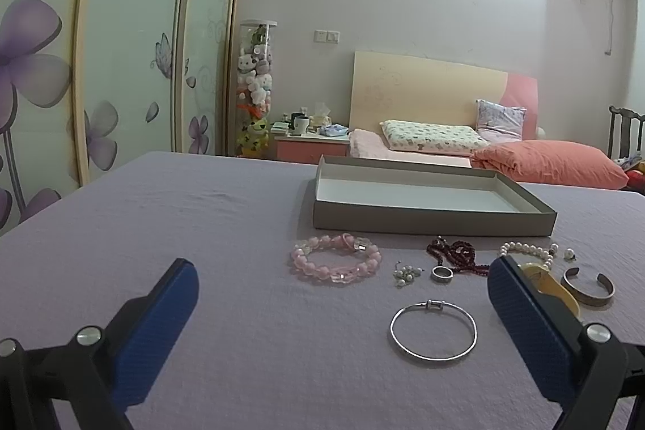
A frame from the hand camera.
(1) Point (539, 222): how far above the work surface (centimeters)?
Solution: Its height is 2.2cm.
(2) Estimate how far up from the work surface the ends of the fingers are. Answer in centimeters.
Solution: The tips are 12.1cm up.
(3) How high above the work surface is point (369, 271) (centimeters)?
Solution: It's 0.0cm up.
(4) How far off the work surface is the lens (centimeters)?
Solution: It's 19.2cm up.
